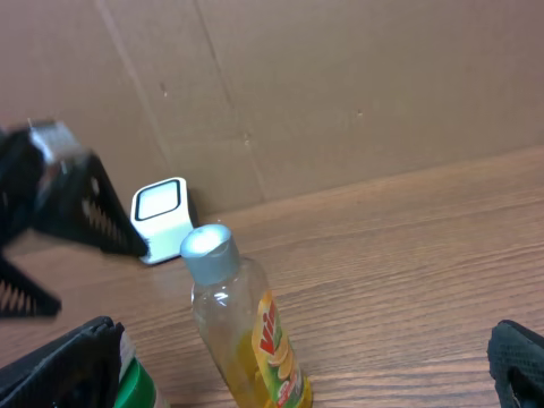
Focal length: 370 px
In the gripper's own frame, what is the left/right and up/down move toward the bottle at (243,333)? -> Left 44 mm, then down 93 mm.
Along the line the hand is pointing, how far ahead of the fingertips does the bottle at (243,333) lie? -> 97 mm.
